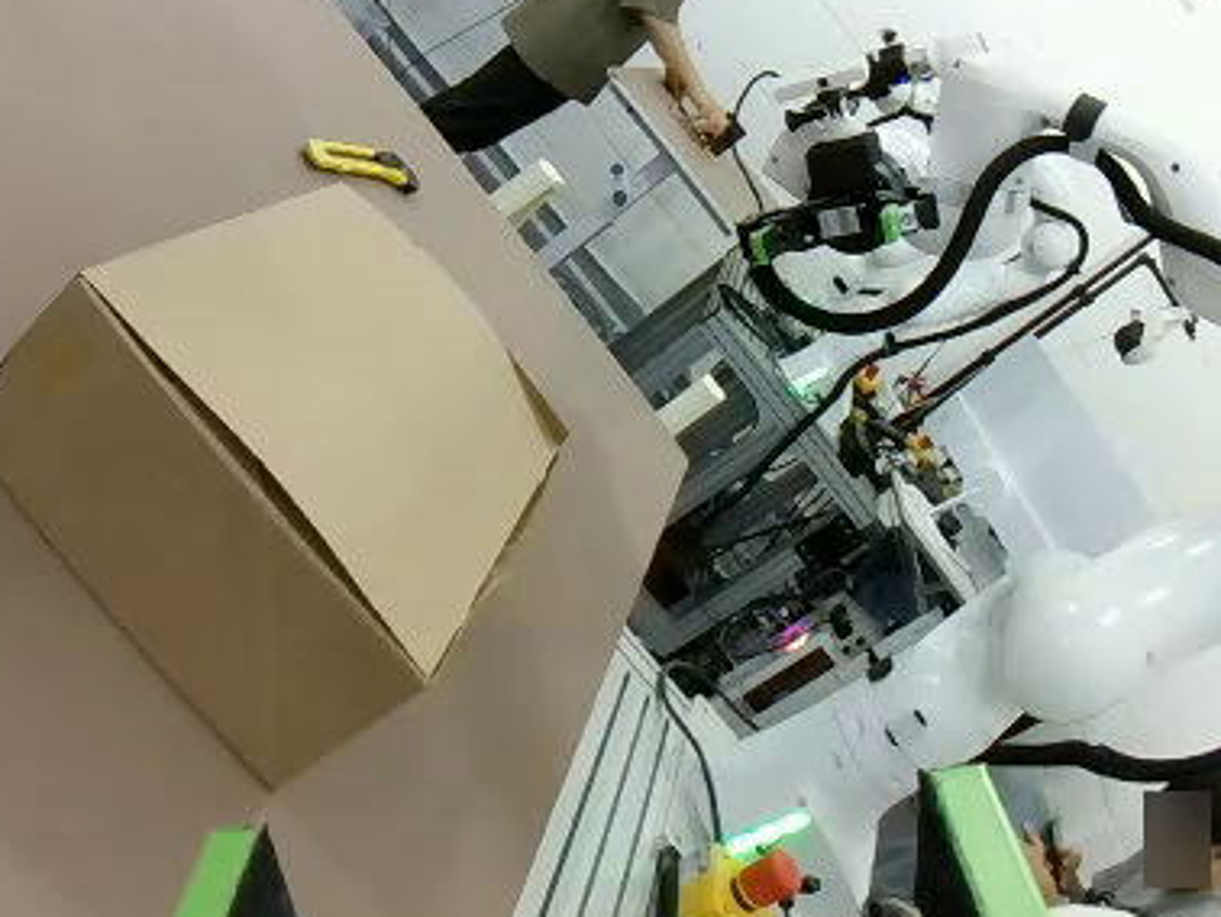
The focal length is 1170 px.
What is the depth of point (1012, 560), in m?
2.604
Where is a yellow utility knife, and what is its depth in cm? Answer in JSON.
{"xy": [395, 166], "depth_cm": 87.8}
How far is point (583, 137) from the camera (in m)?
3.921
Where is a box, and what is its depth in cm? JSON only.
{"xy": [272, 437], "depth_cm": 38.6}
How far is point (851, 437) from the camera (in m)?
2.651
